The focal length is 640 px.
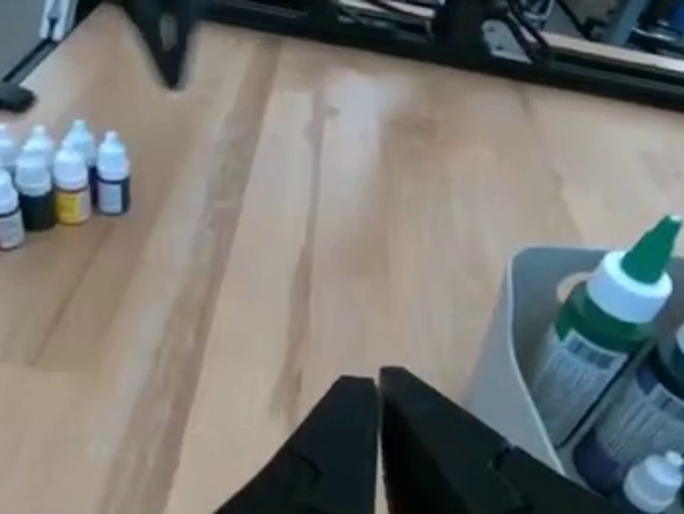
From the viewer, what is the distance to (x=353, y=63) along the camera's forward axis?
0.622m

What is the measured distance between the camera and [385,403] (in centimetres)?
9.1

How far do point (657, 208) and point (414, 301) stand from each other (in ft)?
0.854

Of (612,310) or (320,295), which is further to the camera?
(320,295)

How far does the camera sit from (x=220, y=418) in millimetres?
275

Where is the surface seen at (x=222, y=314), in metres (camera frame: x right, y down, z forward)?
(-0.062, 0.030, 0.324)

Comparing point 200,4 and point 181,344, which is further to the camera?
point 200,4

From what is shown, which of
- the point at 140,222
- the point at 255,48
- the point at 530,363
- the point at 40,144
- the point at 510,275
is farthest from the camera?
the point at 255,48

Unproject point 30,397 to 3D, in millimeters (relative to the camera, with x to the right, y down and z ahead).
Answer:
(-133, 60, 263)

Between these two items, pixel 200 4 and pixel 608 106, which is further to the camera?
pixel 608 106

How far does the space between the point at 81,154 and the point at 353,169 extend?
195mm

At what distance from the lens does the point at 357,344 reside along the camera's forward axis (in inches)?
12.90

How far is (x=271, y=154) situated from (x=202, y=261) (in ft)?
0.441

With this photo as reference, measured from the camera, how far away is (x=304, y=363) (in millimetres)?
309

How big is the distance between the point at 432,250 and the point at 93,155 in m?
0.209

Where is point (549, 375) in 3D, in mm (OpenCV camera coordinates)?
(86, 50, 268)

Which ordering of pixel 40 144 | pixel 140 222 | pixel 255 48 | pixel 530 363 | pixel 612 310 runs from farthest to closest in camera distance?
pixel 255 48 → pixel 140 222 → pixel 40 144 → pixel 530 363 → pixel 612 310

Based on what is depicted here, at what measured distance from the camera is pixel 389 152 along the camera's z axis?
0.493 metres

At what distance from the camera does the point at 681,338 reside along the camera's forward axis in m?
0.238

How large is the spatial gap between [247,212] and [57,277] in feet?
0.402

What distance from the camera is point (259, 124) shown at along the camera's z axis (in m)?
0.490

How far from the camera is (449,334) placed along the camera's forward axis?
13.66 inches

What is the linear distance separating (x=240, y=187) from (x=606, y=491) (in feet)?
0.898
